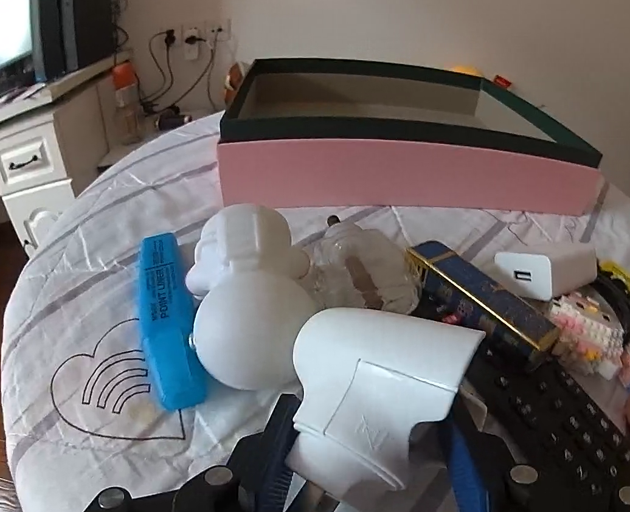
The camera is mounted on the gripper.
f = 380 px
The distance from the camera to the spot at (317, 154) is 21.6 centimetres.
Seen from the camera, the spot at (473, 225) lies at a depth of 22.9 centimetres.
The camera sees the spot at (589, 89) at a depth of 121.6 centimetres.
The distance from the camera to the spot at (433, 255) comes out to 16.7 centimetres.
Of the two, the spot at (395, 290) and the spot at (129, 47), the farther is the spot at (129, 47).
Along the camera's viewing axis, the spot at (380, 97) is 41.2 centimetres out.
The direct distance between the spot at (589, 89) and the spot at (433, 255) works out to 172.5 centimetres.
